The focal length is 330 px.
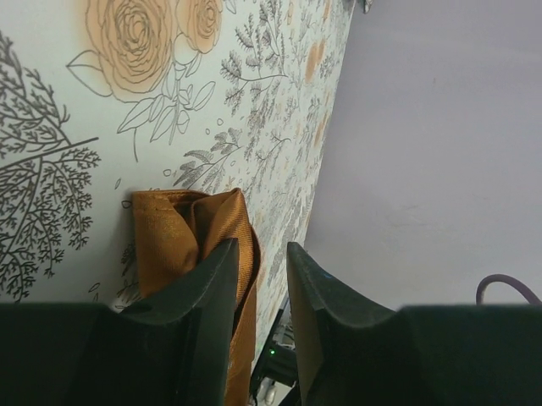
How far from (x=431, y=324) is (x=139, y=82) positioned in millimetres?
104

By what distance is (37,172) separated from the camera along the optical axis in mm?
79

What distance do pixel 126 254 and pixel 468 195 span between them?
26.26 inches

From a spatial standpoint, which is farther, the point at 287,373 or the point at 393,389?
the point at 287,373

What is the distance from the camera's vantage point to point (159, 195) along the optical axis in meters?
0.12

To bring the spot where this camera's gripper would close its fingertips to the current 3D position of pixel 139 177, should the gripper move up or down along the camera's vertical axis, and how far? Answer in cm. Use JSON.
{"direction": "up", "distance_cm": 2.8}

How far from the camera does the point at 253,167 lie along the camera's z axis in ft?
0.80

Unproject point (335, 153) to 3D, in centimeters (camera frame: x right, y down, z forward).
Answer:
(14.2, -10.5, 66.0)

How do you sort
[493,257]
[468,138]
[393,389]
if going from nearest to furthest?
[393,389]
[468,138]
[493,257]

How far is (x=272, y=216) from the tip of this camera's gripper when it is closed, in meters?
0.20

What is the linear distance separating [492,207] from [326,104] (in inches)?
15.32

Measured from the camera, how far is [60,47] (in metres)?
0.08

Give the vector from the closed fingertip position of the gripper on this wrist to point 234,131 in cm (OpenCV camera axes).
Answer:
(-1.6, -6.0, 3.9)

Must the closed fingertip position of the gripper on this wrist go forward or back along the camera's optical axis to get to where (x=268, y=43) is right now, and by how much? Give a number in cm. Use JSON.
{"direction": "forward", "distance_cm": 5.2}

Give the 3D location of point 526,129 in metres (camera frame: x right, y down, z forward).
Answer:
(0.433, -0.126, 0.541)

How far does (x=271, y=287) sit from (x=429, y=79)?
43.0 centimetres

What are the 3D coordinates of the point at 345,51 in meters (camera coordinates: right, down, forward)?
(0.138, -0.264, 0.563)

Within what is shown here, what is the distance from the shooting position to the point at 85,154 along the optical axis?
92 millimetres

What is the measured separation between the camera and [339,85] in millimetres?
592

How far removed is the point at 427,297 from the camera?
0.77m

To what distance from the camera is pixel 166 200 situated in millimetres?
123

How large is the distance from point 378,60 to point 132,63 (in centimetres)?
55.3

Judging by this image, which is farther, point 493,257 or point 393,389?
point 493,257

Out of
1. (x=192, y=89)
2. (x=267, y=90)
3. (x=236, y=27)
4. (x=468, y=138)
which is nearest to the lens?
(x=192, y=89)

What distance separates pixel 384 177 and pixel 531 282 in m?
0.37

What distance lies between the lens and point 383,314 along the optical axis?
67 millimetres

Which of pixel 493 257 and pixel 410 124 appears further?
pixel 493 257
